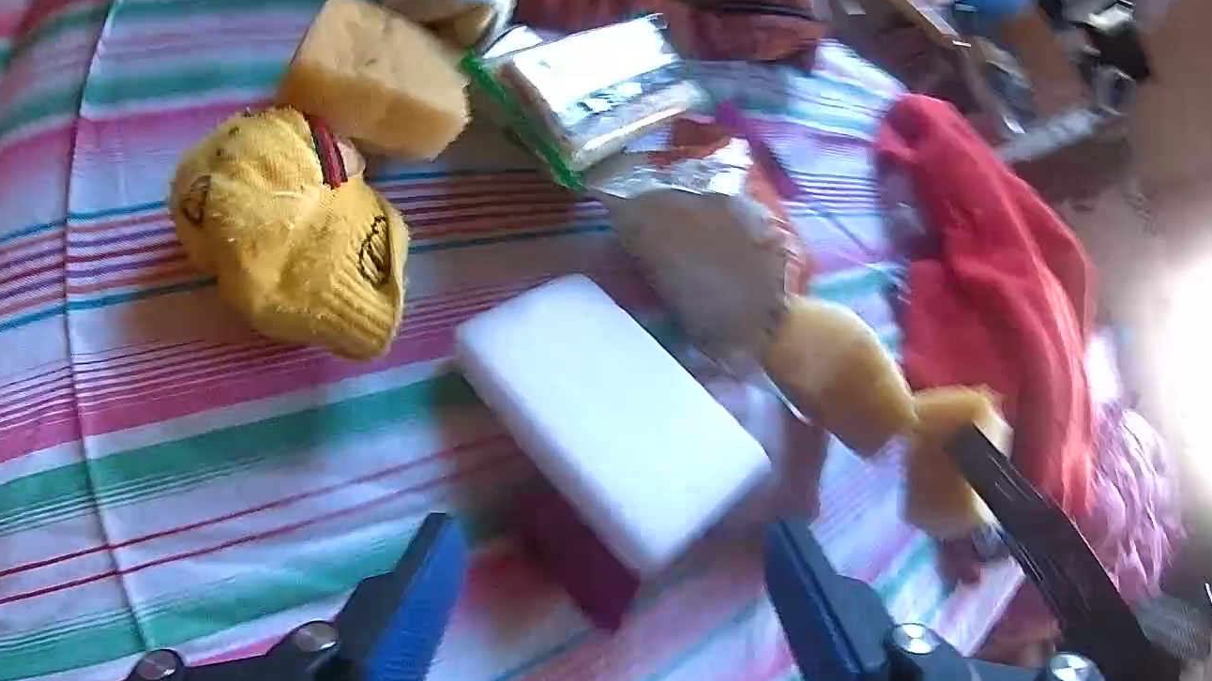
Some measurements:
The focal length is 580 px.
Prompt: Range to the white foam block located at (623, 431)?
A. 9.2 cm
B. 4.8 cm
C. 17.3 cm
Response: C.

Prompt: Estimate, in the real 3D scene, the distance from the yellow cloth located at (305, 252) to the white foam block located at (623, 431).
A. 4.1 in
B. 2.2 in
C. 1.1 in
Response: A.

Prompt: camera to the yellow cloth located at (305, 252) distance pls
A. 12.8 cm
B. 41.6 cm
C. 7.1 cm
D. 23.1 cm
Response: A.

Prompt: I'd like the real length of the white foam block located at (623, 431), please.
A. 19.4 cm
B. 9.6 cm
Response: B.

